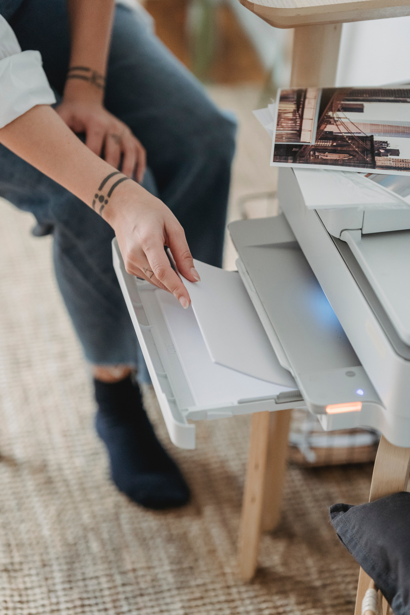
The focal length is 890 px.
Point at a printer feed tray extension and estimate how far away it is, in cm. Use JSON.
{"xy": [193, 364], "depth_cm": 97.2}
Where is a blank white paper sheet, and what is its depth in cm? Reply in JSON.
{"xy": [233, 326], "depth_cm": 99.8}
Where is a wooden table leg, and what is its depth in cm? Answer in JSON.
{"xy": [261, 481], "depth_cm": 126.6}
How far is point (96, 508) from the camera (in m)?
1.486
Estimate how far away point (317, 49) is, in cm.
117.3
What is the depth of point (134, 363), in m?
1.500
